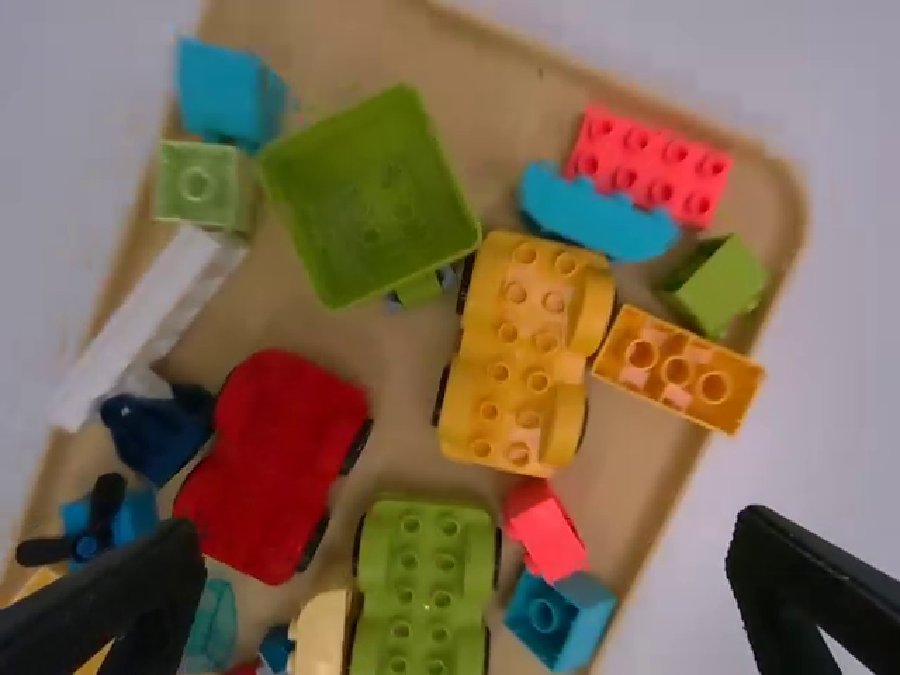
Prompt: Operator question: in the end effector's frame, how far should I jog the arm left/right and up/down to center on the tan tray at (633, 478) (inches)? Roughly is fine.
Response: 3 in right, 4 in down.

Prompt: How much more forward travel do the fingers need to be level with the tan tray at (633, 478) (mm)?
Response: Around 128 mm.

